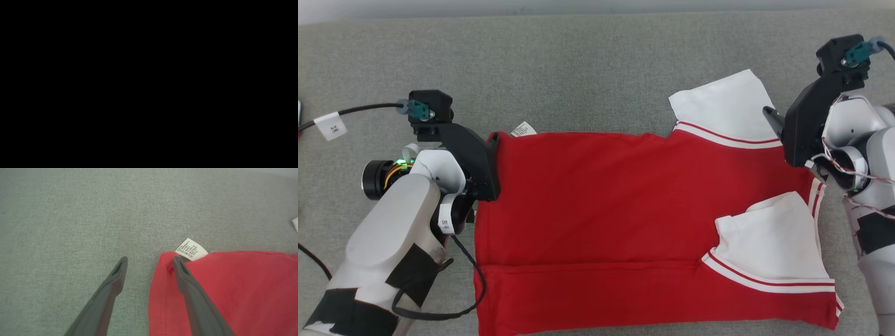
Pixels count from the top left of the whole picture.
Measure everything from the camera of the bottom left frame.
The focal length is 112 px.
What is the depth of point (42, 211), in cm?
13.2
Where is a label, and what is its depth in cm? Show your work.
Location: (191, 249)
Edge pixels: (181, 244), (201, 257)
Size in pixels = √((201 - 181)² + (257 - 244)²) = 24 px
Real size ≈ 3.0 cm
Distance from the camera = focal length × real size / size in pixels = 112 × 3.0 / 24 = 14.0 cm
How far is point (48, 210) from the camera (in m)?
0.133
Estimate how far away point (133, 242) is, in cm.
13.2
